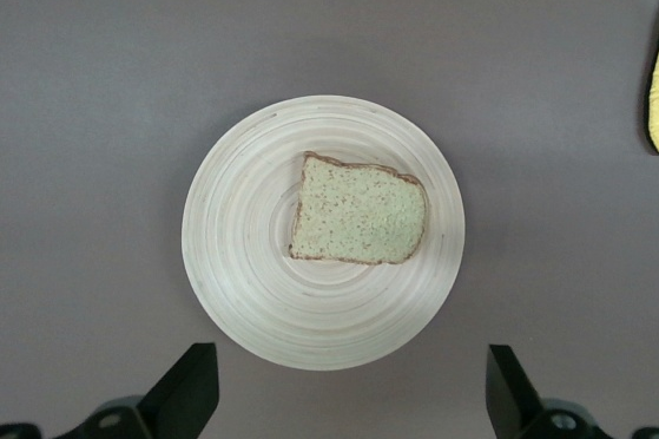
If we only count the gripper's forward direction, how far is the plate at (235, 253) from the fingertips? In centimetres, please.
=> 33.0 centimetres
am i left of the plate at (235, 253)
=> No
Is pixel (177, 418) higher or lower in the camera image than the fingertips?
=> Lower
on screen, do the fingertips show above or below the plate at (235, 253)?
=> Below
